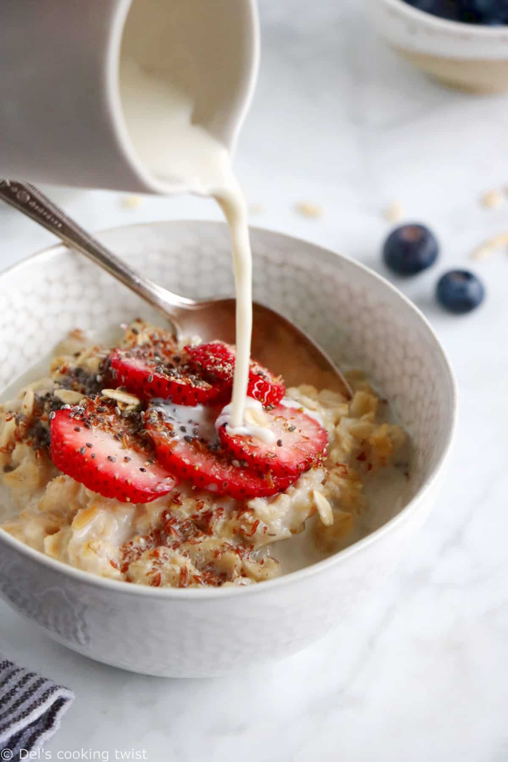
**Question:** How wide does the blueberry at pixel (410, 249) measure? (Unit: cm) Answer in JSON.
**Answer:** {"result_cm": 1.6}

**Question:** The sliced strawberry at pixel (210, 463) — real length? (Unit: cm) Answer in JSON.
**Answer:** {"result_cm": 3.3}

**Question:** Determine the distance from the sliced strawberry at pixel (210, 463) to the blueberry at pixel (410, 249). (Unit: cm) Answer in JSON.
**Answer:** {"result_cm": 13.5}

